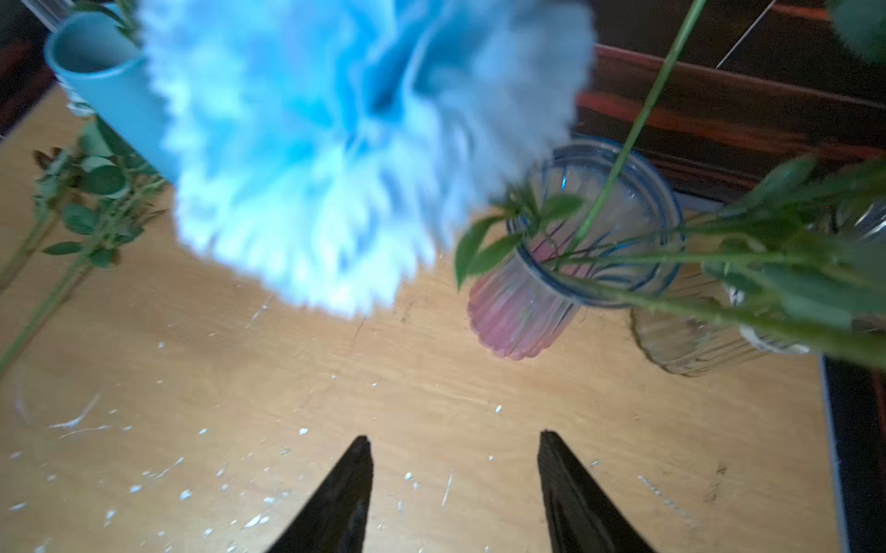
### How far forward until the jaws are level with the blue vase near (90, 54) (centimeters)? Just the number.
19.5

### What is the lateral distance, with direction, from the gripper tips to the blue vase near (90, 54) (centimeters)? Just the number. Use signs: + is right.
-25.5

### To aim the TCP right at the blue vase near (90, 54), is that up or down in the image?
up

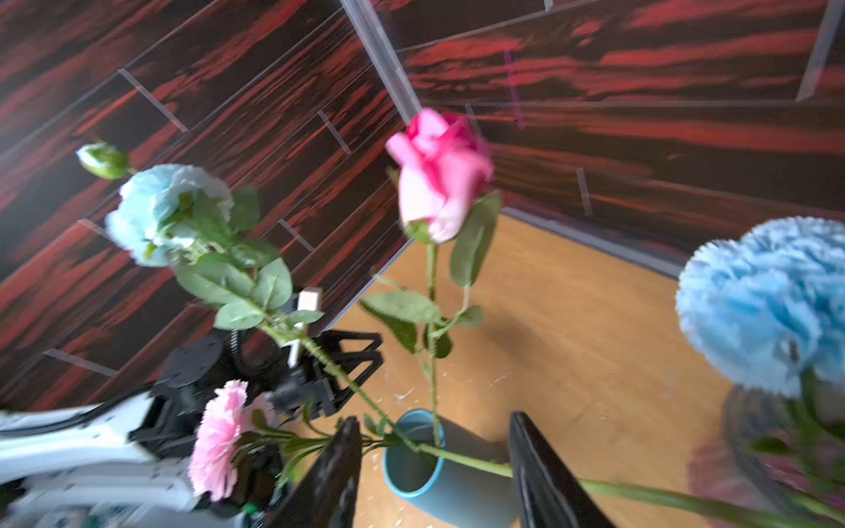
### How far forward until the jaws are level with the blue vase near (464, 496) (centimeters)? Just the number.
10.3

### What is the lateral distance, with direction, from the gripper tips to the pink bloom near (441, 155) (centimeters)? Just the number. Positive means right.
0.5

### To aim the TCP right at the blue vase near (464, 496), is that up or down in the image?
down

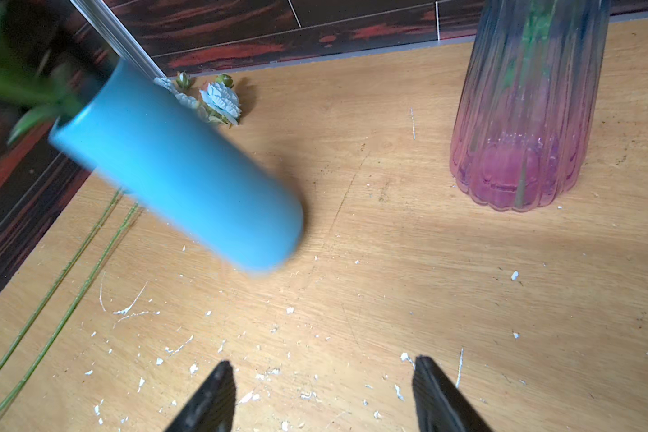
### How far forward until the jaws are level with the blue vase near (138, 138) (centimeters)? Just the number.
14.5

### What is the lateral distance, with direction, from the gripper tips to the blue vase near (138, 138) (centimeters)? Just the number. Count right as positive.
-12.7

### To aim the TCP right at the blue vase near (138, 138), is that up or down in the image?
up

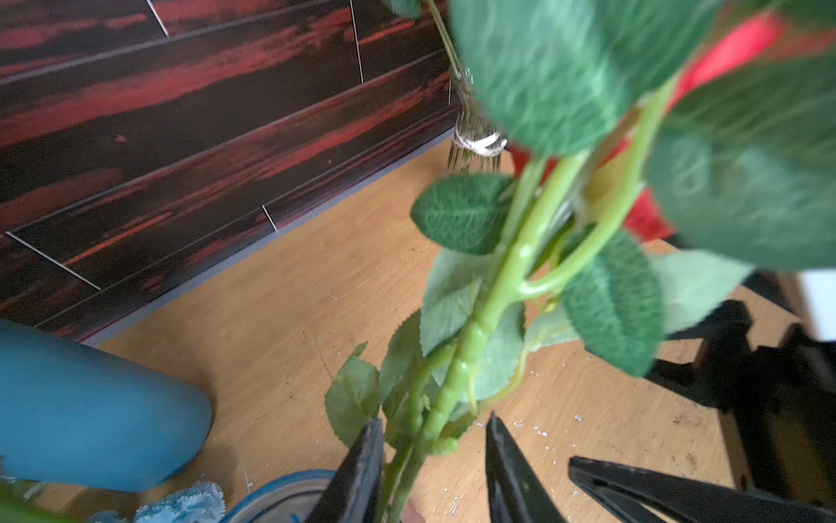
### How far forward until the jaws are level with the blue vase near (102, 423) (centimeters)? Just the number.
9.1

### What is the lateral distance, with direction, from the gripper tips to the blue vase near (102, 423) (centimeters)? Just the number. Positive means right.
-25.7

